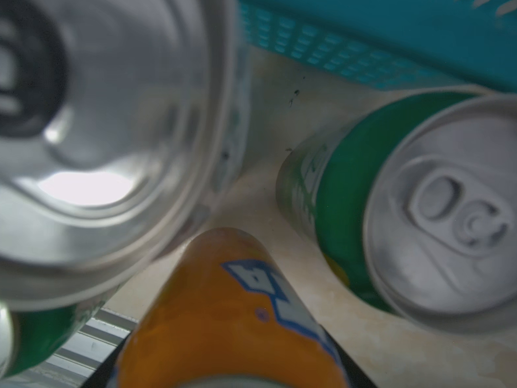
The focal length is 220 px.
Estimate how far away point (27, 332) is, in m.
0.068
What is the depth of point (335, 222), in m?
0.065
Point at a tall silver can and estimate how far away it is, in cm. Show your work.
Location: (456, 214)
Endpoints: (455, 104), (455, 333)
Size in pixels = 333 − 104 = 229 px
Actual size ≈ 5.4 cm
Depth = focal length × actual size ÷ size in pixels = 220 × 5.4 ÷ 229 = 5.2 cm
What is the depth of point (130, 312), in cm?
19.3
